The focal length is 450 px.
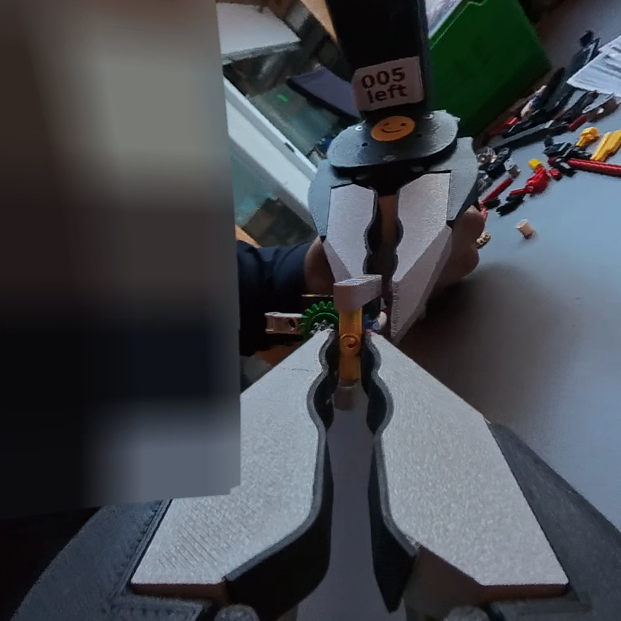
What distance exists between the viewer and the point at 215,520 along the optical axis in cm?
7.0

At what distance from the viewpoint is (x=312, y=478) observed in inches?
3.04

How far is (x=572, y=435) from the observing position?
0.489ft

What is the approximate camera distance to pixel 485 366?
222mm

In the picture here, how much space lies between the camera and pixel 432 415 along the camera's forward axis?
9.3cm

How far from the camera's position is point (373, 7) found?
0.761 ft

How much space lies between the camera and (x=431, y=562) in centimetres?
6.0

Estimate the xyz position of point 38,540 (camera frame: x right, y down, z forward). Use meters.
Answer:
(-0.158, 0.139, 0.260)

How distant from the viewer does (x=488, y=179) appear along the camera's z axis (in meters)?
0.403

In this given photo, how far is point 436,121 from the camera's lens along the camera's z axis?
267 millimetres
